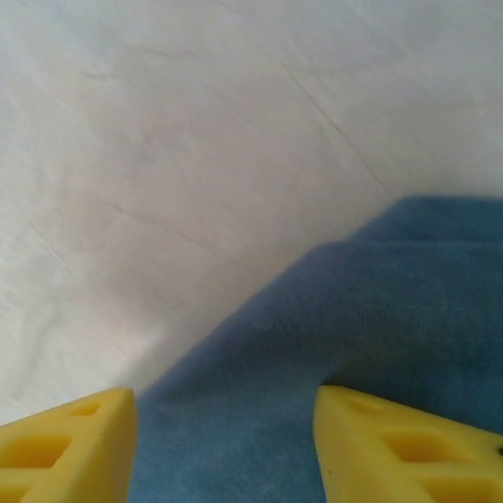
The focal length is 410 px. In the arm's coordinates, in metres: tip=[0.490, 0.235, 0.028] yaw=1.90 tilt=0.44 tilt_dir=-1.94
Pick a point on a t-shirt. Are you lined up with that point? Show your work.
T-shirt: pixel (390, 305)
Where the gripper would land: (231, 395)
Gap right in the picture ≈ 0.034 m
Gap up in the picture ≈ 0.026 m
Picture right, in the arm's axes = (cos(yaw), sin(yaw)) = (cos(1.90), sin(1.90)) = (-0.323, 0.946)
Picture up, in the arm's axes = (-sin(yaw), cos(yaw)) = (-0.946, -0.323)
Move = gap right · picture right + gap up · picture up = 0.034 · (-0.323, 0.946) + 0.026 · (-0.946, -0.323) = (-0.036, 0.024) m
Goal = tip + move = (0.490, 0.235) + (-0.036, 0.024) = (0.454, 0.259) m
Length of the move = √((-0.036)² + 0.024²) = 0.043 m
Lined up (within 0.02 m)? 0.043 ≥ 0.02, so no
